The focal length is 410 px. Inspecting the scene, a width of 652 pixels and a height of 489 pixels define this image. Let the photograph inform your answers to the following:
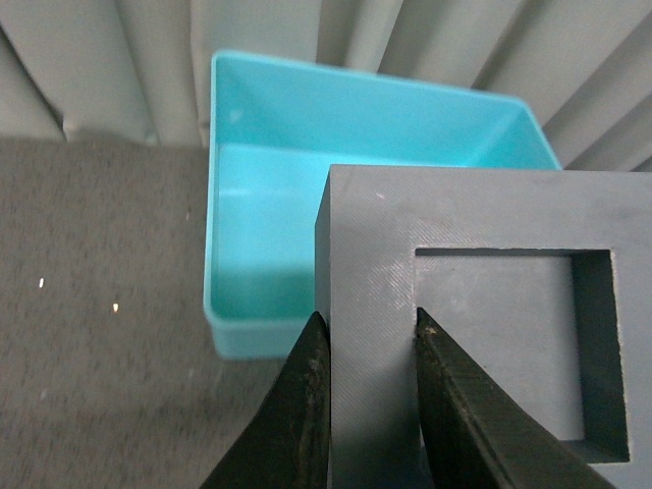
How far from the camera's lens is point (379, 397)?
8.6cm

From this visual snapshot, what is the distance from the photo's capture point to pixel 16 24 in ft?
0.882

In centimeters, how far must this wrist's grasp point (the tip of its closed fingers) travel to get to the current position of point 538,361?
4.5

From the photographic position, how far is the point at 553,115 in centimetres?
46.2

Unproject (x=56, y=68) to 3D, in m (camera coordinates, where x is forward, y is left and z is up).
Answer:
(0.300, 0.200, 0.136)

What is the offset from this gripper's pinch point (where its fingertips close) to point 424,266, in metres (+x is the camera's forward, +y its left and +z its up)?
(0.002, -0.015, 0.015)

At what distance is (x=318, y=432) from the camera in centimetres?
7.2

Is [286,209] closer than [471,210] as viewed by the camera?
No

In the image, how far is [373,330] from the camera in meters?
0.089

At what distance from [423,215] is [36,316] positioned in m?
0.308

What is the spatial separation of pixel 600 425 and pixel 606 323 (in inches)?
0.99

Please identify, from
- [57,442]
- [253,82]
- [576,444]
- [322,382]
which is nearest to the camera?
[322,382]

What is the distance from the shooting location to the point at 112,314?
306 mm

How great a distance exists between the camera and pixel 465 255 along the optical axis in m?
0.105

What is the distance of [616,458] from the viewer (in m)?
0.094

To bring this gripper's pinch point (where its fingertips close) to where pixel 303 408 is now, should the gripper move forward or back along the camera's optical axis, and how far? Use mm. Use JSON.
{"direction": "back", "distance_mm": 34}

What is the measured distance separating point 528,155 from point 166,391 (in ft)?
1.295

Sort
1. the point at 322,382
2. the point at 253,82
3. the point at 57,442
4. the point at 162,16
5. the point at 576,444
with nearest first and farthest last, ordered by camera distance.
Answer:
the point at 322,382, the point at 576,444, the point at 57,442, the point at 162,16, the point at 253,82

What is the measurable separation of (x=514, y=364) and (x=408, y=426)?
3.6 cm

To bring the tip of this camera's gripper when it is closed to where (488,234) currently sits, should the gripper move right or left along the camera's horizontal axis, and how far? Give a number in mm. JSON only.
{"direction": "right", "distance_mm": 29}

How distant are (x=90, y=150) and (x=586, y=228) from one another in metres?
0.405

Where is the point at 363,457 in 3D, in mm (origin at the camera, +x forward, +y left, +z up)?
(83, -8, -42)

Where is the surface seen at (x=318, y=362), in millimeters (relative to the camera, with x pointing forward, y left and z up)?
(80, 1, -22)

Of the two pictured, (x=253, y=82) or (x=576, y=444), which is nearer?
(x=576, y=444)

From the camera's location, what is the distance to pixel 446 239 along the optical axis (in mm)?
96

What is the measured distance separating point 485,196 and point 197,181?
0.335 meters

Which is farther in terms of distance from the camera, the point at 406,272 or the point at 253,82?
the point at 253,82
